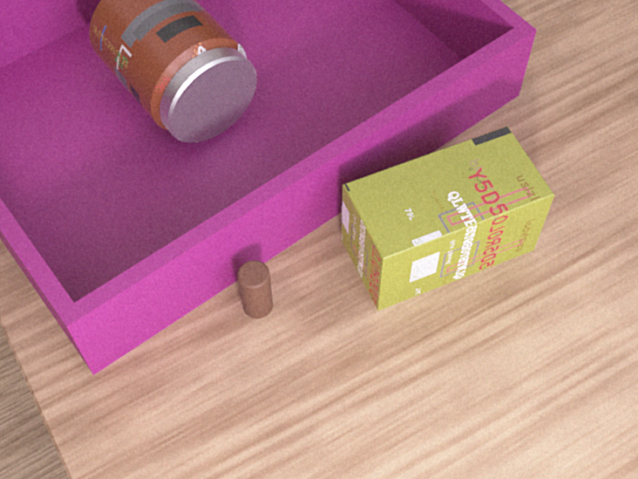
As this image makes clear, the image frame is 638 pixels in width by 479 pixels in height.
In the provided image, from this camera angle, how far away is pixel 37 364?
624mm

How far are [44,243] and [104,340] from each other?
116 millimetres

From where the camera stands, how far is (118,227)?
0.678m

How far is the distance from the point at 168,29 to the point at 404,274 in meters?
0.249

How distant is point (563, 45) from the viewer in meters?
0.772

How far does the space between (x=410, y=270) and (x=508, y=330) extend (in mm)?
86

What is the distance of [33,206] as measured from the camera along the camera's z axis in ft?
2.258

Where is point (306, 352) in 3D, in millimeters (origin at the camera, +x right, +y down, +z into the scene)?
(-9, 78, 626)

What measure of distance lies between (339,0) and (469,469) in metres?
0.424

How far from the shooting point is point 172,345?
2.067 feet

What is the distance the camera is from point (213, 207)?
0.686 metres

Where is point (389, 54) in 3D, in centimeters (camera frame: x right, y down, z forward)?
(5.9, -15.5, 76.5)

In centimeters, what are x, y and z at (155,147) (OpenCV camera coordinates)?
(-12.9, -7.3, 71.6)

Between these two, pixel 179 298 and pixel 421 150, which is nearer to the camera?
pixel 179 298

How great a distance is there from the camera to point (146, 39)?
665 millimetres

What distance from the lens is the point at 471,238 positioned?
1.996 ft

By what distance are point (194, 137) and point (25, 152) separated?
0.450 feet

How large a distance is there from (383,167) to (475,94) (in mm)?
91

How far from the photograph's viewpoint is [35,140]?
2.366 ft
